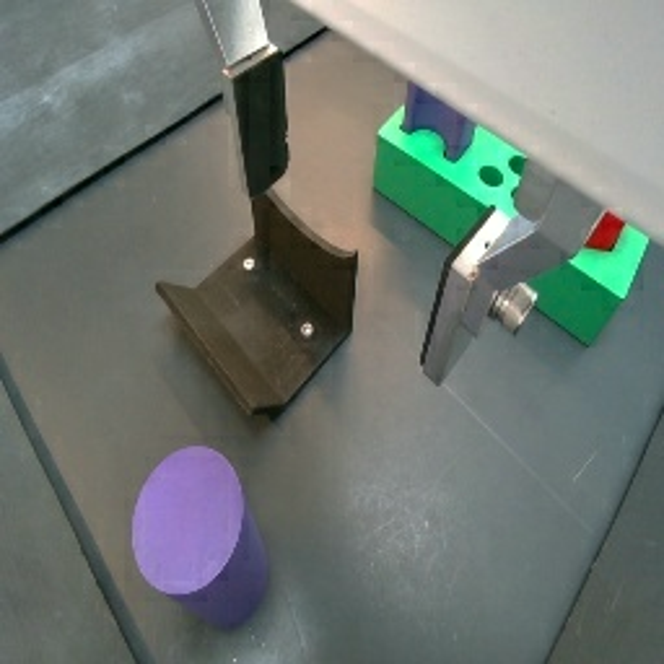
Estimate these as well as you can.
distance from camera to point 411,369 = 33.0 centimetres.
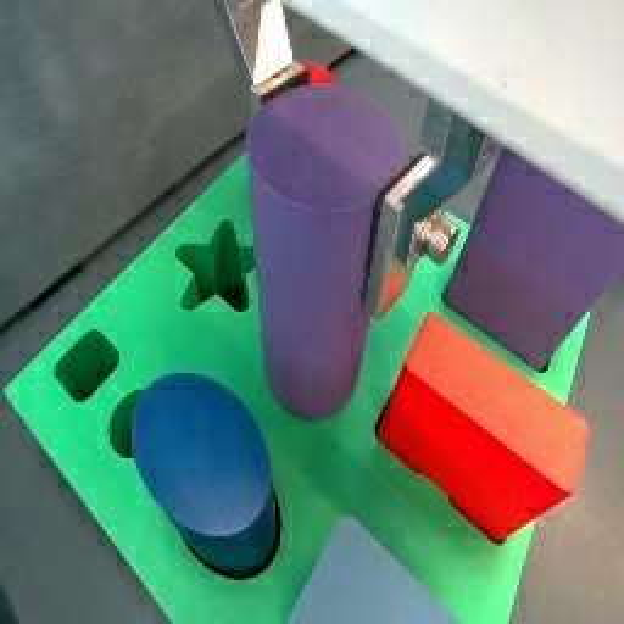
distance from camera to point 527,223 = 16.5 centimetres.
